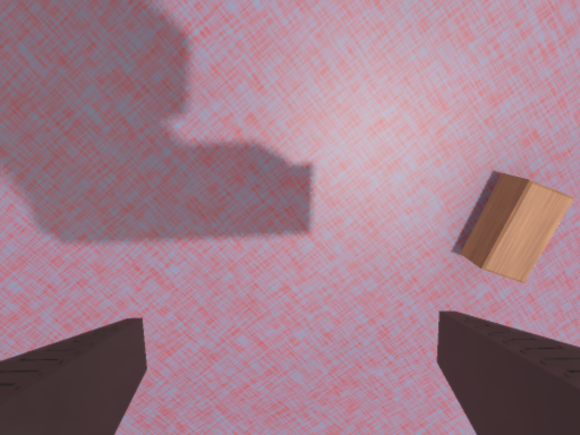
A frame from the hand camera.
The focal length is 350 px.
> Tell me the horizontal and vertical moves to align the end effector with the block at x=515, y=227.
12.4 cm to the right, 1.8 cm up
> How far back from the lens is the block at x=515, y=227?
19.4 cm
> Relative to the gripper, is the spot at pixel x=547, y=332 on the left? (yes/no)
no
> left or right of the jaws: the spot at pixel x=40, y=333
left
> Is the spot at pixel x=148, y=416 located on the left relative to the gripper in this image? (yes/no)
yes
> In the image, to point at the spot at pixel x=148, y=416, up or down for the end effector?
down
